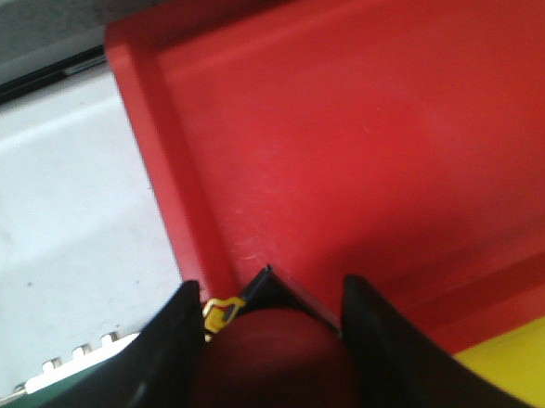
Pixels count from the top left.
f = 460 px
* **measured depth of the red tray @ column 375, row 135 (cm):** 28.0
* **est. distance the point at column 544, row 90 to the yellow tray @ column 519, row 372 (cm):** 16.4
* **estimated depth of the red button @ column 273, row 362 (cm):** 9.3
